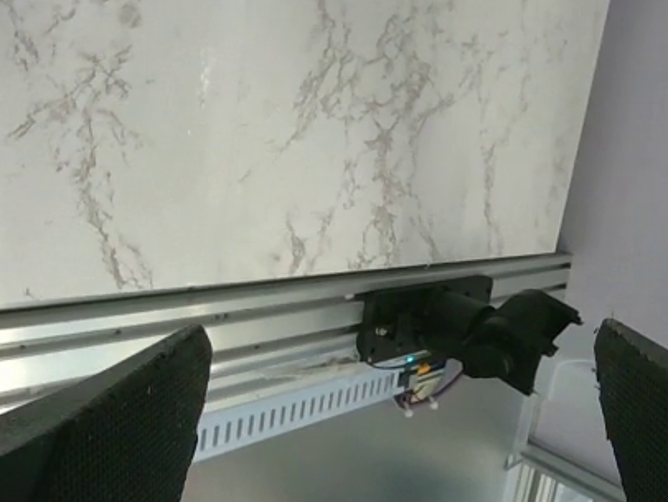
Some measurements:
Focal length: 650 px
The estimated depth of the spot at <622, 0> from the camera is 0.777m.
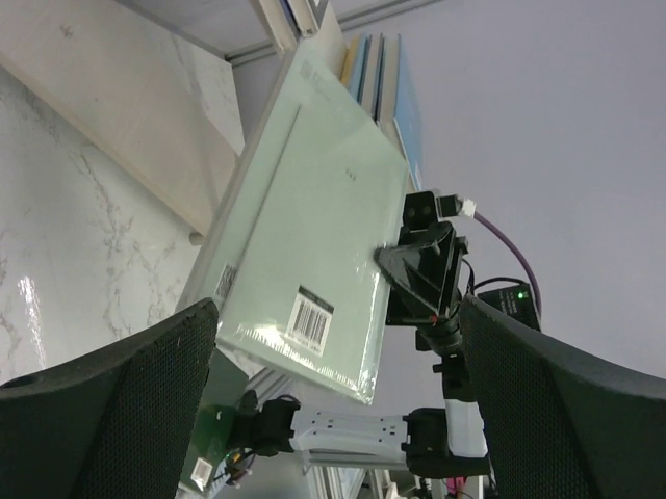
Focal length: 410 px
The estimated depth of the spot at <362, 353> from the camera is 0.278m.
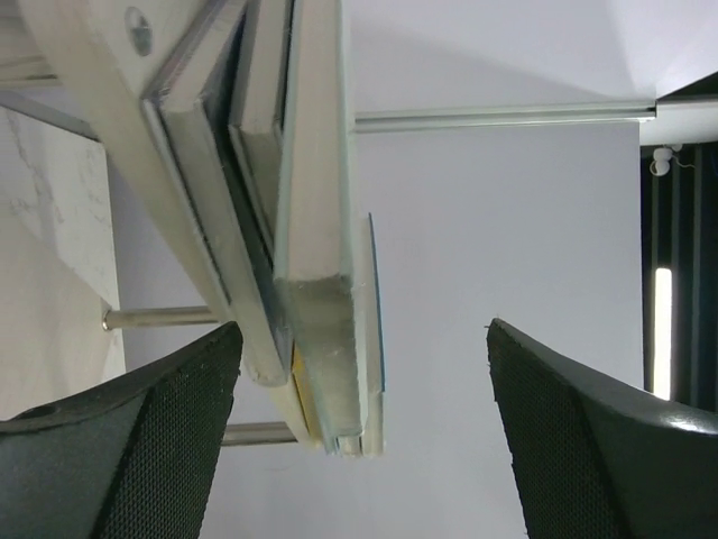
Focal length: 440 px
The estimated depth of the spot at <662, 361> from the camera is 2.412m.
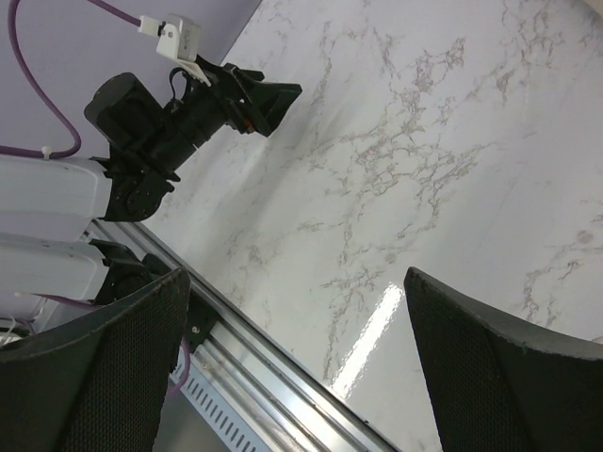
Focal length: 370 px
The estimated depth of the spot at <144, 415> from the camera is 0.106m.
